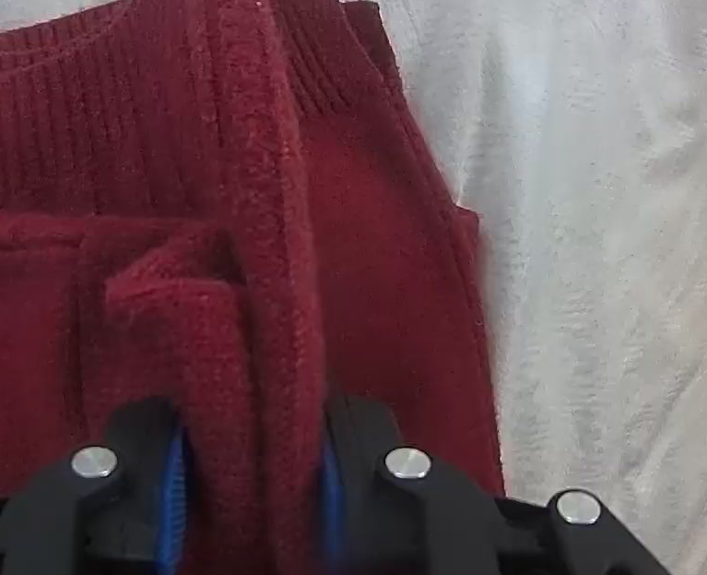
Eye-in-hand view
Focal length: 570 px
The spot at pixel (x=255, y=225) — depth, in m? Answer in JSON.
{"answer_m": 0.103}
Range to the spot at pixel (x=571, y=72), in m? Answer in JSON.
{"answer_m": 0.279}
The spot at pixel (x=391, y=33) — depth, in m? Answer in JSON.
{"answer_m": 0.234}
